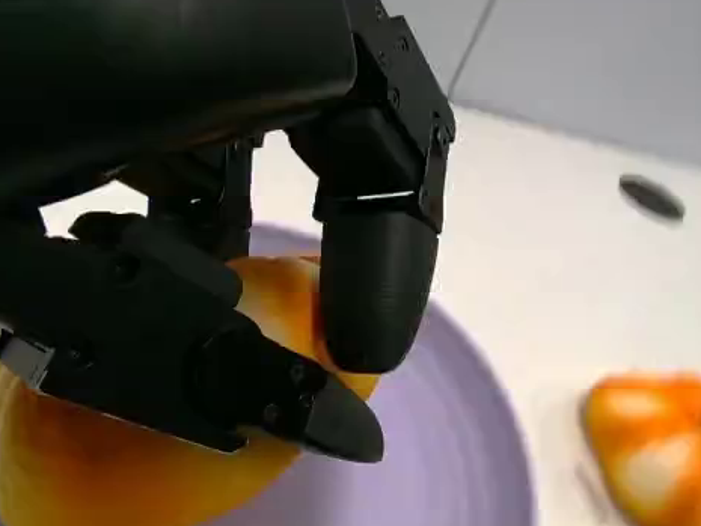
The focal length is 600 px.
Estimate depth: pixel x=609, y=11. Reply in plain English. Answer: In this image, the depth of pixel x=609, y=11 is roughly 375 mm.
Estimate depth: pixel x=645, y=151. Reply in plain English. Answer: In this image, the depth of pixel x=645, y=151 is roughly 455 mm.
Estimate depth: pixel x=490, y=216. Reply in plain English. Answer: In this image, the depth of pixel x=490, y=216 is roughly 341 mm.
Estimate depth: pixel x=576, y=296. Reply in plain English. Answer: In this image, the depth of pixel x=576, y=296 is roughly 309 mm.
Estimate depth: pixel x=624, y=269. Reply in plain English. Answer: In this image, the depth of pixel x=624, y=269 is roughly 336 mm.
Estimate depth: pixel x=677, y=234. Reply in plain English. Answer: In this image, the depth of pixel x=677, y=234 is roughly 378 mm.
